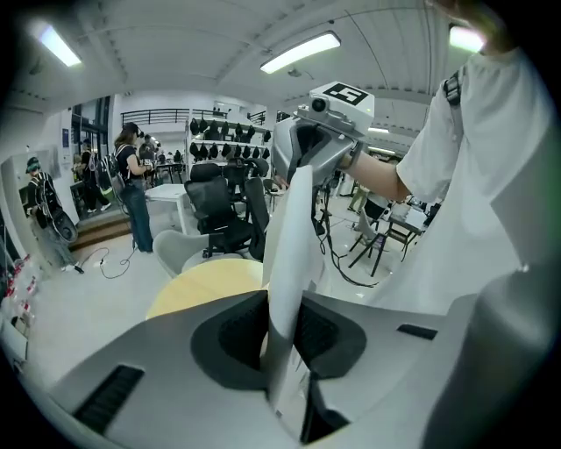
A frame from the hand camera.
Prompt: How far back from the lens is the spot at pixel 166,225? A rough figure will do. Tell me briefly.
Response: Roughly 2.0 metres from the viewpoint.

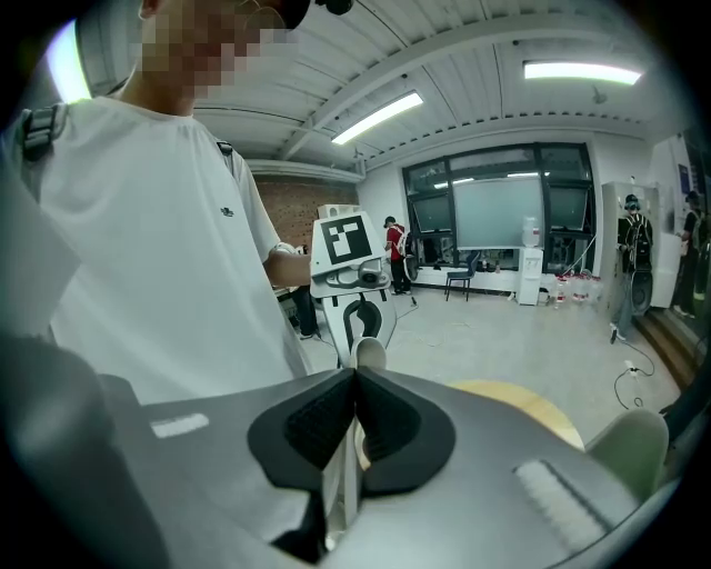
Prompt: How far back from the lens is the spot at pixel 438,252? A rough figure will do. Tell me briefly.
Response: Roughly 3.3 metres from the viewpoint.

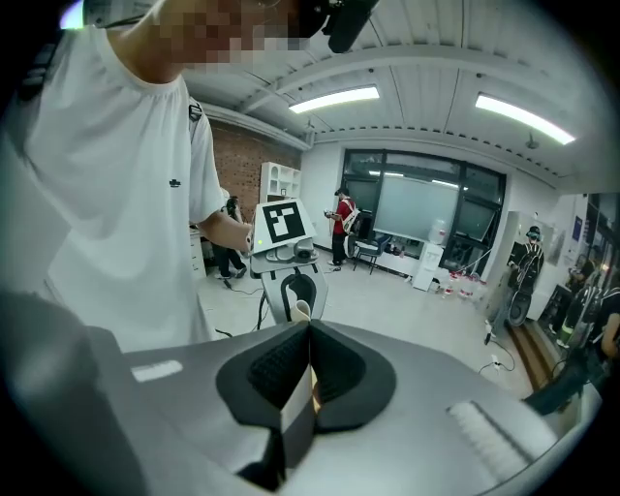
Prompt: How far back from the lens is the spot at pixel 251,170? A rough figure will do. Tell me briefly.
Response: Roughly 2.6 metres from the viewpoint.

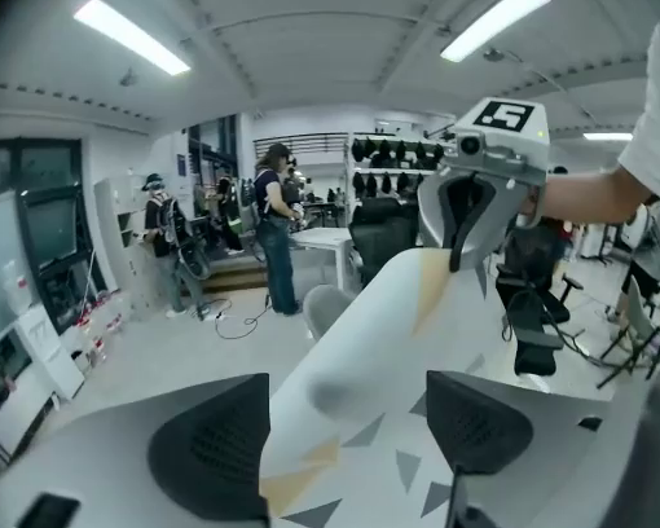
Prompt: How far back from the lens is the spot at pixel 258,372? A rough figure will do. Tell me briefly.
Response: Roughly 1.3 metres from the viewpoint.

